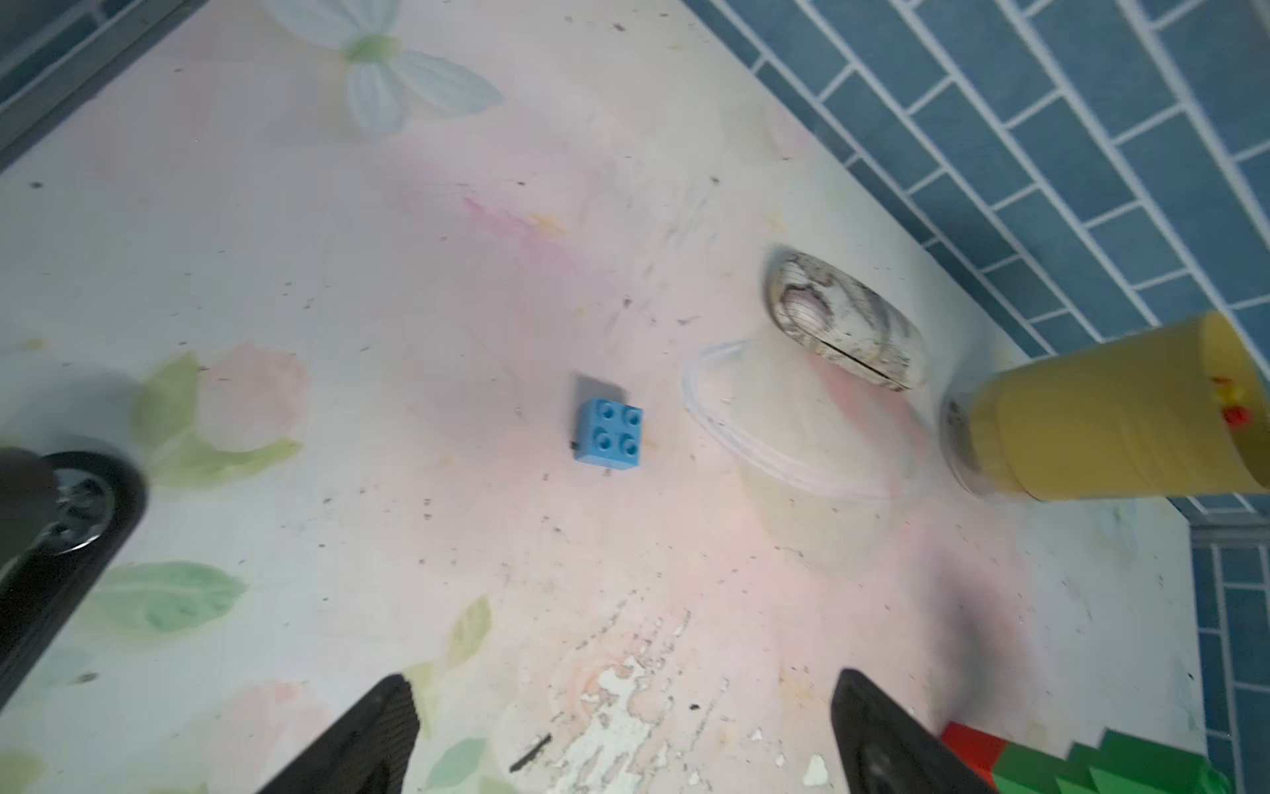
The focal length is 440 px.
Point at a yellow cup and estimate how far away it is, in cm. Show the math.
Pixel: (1100, 423)
Endpoints: (1116, 341), (1122, 496)
Size in pixels = √((1122 - 1116)² + (496 - 341)²) = 155 px
Actual size ≈ 10.6 cm
Distance = focal length × actual size / size in pixels = 440 × 10.6 / 155 = 30.1 cm
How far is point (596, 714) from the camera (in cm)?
23.5
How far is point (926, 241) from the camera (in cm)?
47.0
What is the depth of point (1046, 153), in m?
0.37
